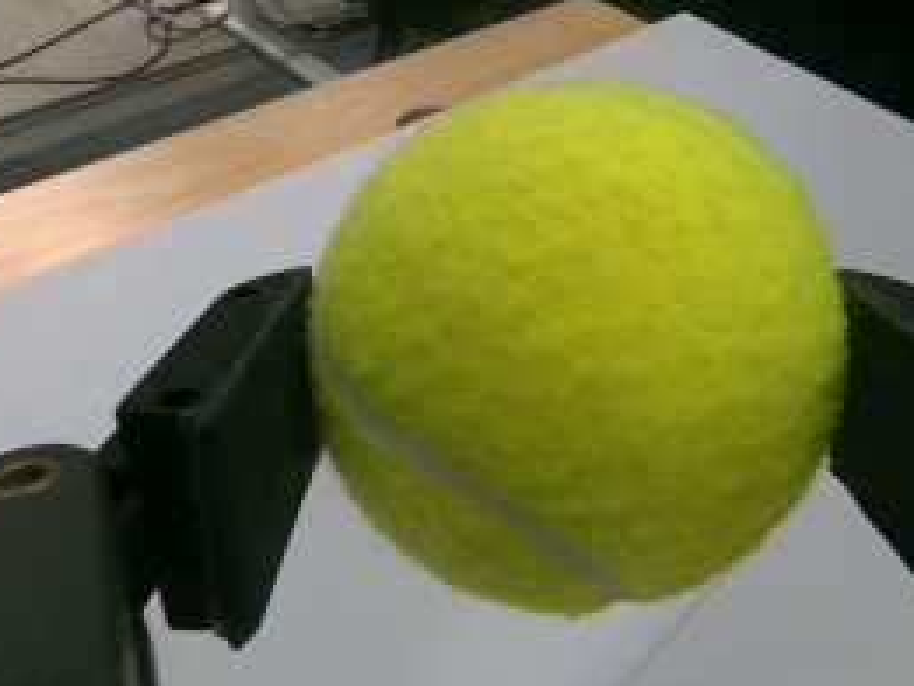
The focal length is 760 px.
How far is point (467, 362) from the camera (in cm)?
6.7
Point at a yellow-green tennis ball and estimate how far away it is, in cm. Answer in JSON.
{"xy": [579, 323], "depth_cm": 6.5}
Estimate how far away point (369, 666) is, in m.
0.239
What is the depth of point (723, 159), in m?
0.072
